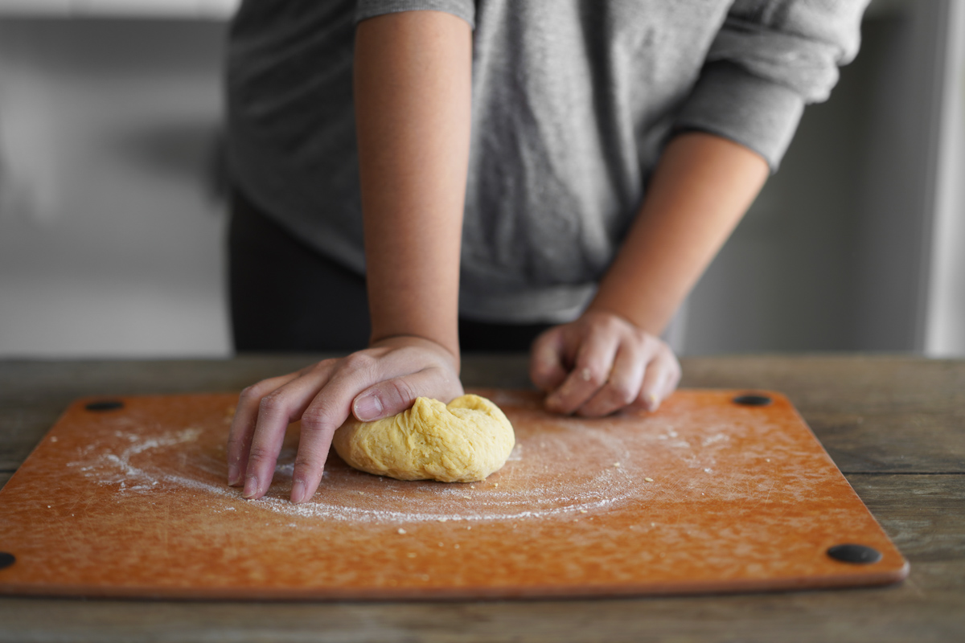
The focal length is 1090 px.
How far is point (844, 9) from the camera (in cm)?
93.3
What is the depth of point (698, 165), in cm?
94.5
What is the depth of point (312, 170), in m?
1.002
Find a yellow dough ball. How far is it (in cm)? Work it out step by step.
Pixel: (430, 441)
Edges: (336, 448), (513, 436)
Size in pixels = sqrt((513 - 336)**2 + (448 - 436)**2) = 177 px
True size ~ 11.5 cm
Distance from the camera = focal length * true size / size in pixels = 1090 * 11.5 / 177 = 70.8 cm
